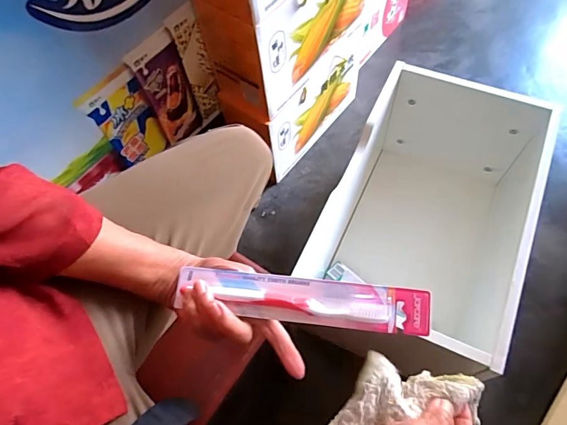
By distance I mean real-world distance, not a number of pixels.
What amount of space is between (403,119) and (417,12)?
0.525 metres

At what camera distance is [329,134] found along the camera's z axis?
1030 millimetres

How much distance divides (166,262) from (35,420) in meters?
0.163

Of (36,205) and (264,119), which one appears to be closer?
(36,205)

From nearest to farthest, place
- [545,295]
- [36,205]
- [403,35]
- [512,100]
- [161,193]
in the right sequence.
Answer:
1. [36,205]
2. [161,193]
3. [512,100]
4. [545,295]
5. [403,35]

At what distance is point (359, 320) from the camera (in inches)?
14.40

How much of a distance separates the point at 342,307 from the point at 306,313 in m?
0.033

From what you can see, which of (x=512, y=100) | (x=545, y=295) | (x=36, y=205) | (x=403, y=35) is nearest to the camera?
(x=36, y=205)

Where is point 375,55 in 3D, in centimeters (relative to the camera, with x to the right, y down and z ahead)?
(25.9, -44.2, 114.9)

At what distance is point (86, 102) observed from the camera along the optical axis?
0.604 m

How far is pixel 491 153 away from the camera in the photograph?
2.711 feet

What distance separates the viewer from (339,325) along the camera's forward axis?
1.217 feet

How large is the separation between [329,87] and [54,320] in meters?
0.726

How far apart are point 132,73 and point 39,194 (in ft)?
1.183

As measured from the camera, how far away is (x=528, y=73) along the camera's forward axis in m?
1.075

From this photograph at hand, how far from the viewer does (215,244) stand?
0.471 m

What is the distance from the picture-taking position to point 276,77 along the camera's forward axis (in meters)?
0.715

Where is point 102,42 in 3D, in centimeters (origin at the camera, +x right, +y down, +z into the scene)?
(-25.4, -23.8, 57.3)

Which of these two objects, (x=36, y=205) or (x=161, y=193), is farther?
(x=161, y=193)

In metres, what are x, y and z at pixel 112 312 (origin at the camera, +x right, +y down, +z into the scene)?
(-0.167, 0.098, 0.398)

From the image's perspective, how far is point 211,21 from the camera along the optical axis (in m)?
0.660

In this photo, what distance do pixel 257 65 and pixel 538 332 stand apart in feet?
2.320

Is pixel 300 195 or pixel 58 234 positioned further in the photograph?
pixel 300 195
